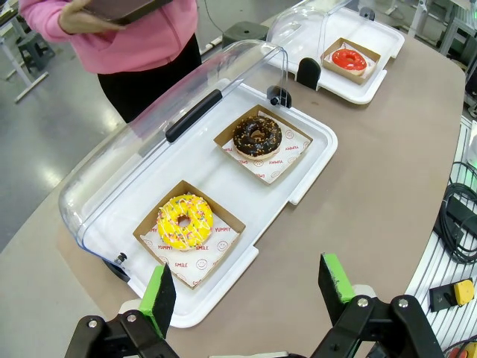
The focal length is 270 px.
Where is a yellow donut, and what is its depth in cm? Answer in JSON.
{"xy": [191, 206], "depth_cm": 43.4}
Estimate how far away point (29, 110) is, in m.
2.031
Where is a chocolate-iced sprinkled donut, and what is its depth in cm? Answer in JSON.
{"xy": [257, 136], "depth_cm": 50.2}
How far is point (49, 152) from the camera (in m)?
1.740
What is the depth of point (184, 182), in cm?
46.0
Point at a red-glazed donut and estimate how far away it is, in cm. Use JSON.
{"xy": [348, 60], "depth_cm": 59.8}
